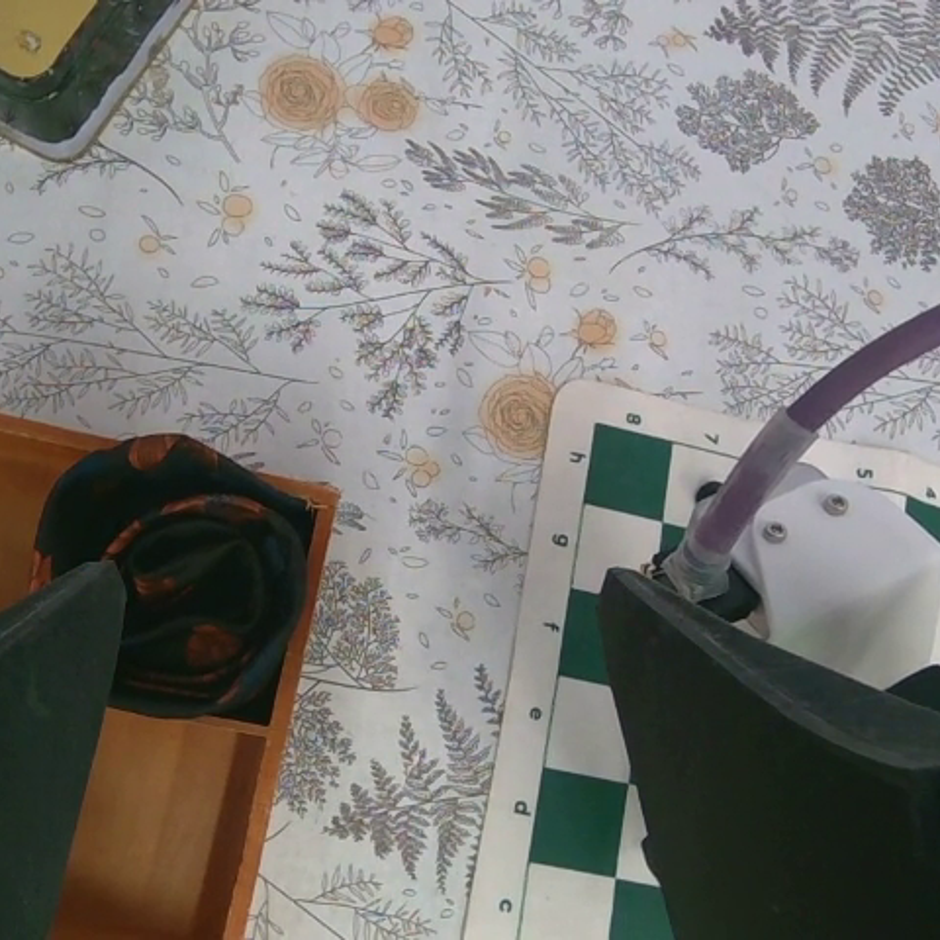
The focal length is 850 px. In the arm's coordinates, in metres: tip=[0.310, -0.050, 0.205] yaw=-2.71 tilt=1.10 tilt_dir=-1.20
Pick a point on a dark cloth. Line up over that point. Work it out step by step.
Dark cloth: pixel (161, 510)
Going straight down, the gripper lands at: (314, 626)
Error right in the image ~ -0.053 m
Error up in the image ~ 0.036 m
Image right, in the arm's axes = (cos(yaw), sin(yaw)) = (cos(-2.71), sin(-2.71)) = (-0.908, -0.418)
Image up, in the arm's axes = (-sin(yaw), cos(yaw)) = (0.418, -0.908)
Move = error right * image right + error up * image up = -0.053 * (-0.908, -0.418) + 0.036 * (0.418, -0.908) = (0.063, -0.011) m
Goal = tip + move = (0.310, -0.050) + (0.063, -0.011) = (0.373, -0.061) m
Distance to move = sqrt(0.063**2 + (-0.011)**2) = 0.064 m
Already lined up (within 0.02 m)? 0.064 >= 0.02, so no
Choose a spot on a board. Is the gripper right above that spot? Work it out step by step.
Board: pixel (633, 449)
Going straight down, the gripper lands at: (314, 626)
Error right in the image ~ 0.142 m
Error up in the image ~ 0.081 m
Image right, in the arm's axes = (cos(yaw), sin(yaw)) = (cos(-2.71), sin(-2.71)) = (-0.908, -0.418)
Image up, in the arm's axes = (-sin(yaw), cos(yaw)) = (0.418, -0.908)
Move = error right * image right + error up * image up = 0.142 * (-0.908, -0.418) + 0.081 * (0.418, -0.908) = (-0.095, -0.133) m
Goal = tip + move = (0.310, -0.050) + (-0.095, -0.133) = (0.215, -0.183) m
Distance to move = sqrt((-0.095)**2 + (-0.133)**2) = 0.163 m
Lined up (within 0.02 m)? 0.163 >= 0.02, so no
